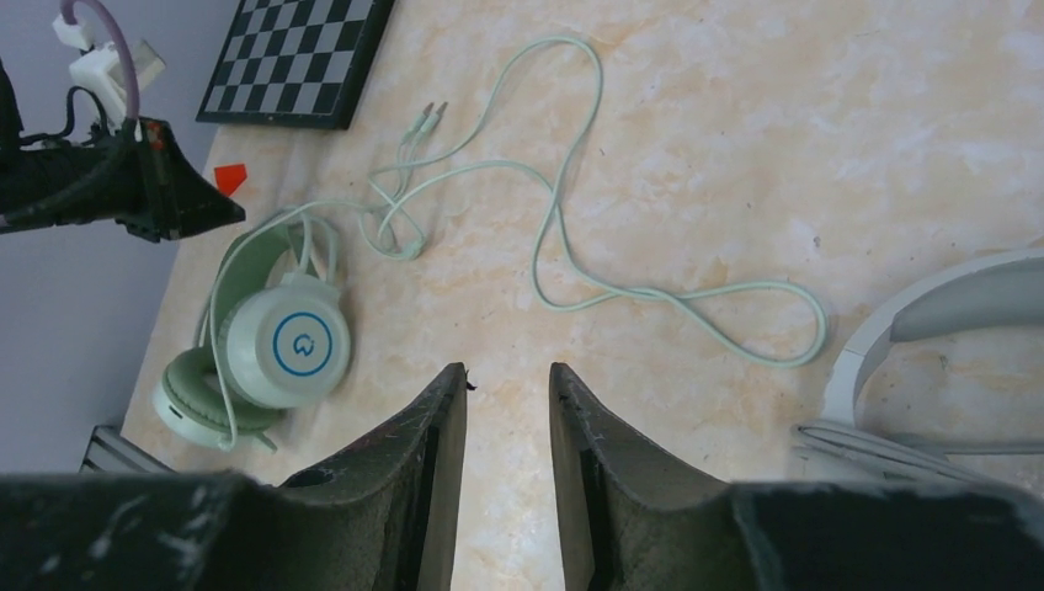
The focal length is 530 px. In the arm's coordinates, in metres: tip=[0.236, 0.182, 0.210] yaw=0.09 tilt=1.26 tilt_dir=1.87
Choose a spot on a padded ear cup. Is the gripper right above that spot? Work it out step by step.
Padded ear cup: pixel (193, 394)
Where the gripper would land: (692, 430)
Error right in the image: about -0.367 m
Error up in the image: about 0.035 m
Image right, in the arm's axes = (cos(yaw), sin(yaw)) = (cos(0.09), sin(0.09)) = (0.996, 0.090)
Image up, in the arm's axes = (-sin(yaw), cos(yaw)) = (-0.090, 0.996)
Move = error right * image right + error up * image up = -0.367 * (0.996, 0.090) + 0.035 * (-0.090, 0.996) = (-0.369, 0.002) m
Goal = tip + move = (0.236, 0.182) + (-0.369, 0.002) = (-0.133, 0.184) m
Length of the move = sqrt((-0.369)^2 + 0.002^2) = 0.369 m
Lined up (within 0.02 m)? 0.369 >= 0.02, so no
